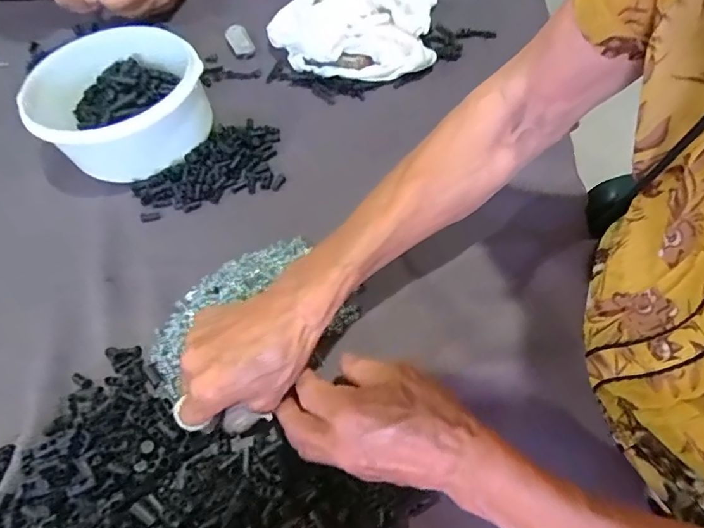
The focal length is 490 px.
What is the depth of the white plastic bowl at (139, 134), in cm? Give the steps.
Endpoints: (17, 107), (211, 107)
Actual size: about 19.5 cm
Size in the image = 211 - 17 = 194 px
Distance = focal length * actual size / size in the image = 490 * 19.5 / 194 = 49.3 cm
